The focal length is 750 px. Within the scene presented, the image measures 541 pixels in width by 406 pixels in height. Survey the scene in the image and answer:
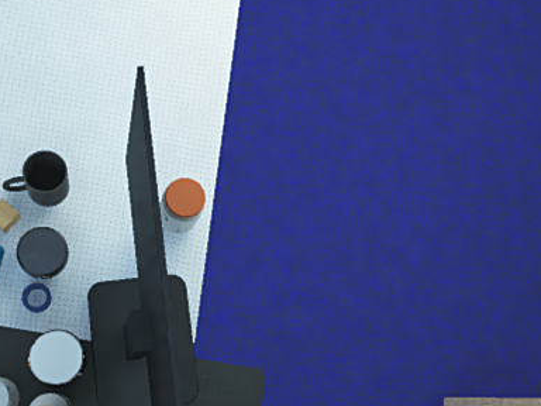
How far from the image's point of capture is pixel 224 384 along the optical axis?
4.165 ft

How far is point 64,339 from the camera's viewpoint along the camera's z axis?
3.685ft

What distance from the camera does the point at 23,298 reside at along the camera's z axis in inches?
47.69

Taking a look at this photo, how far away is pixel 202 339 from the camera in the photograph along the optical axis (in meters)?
2.173

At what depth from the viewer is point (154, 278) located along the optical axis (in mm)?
903

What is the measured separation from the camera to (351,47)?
251.7 centimetres

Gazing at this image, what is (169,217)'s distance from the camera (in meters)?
1.228
